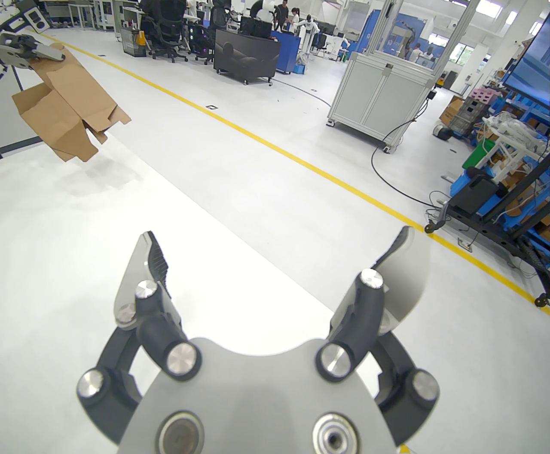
**The carton at x=64, y=115 and the spot at pixel x=449, y=279: which is further from the camera?**
spot at pixel x=449, y=279

**Could you figure out which of the spot at pixel x=201, y=312 and the spot at pixel x=481, y=213 is farther away?**
spot at pixel x=481, y=213

**which one closer to camera, the spot at pixel x=325, y=202 or the spot at pixel x=261, y=86?**
spot at pixel x=325, y=202

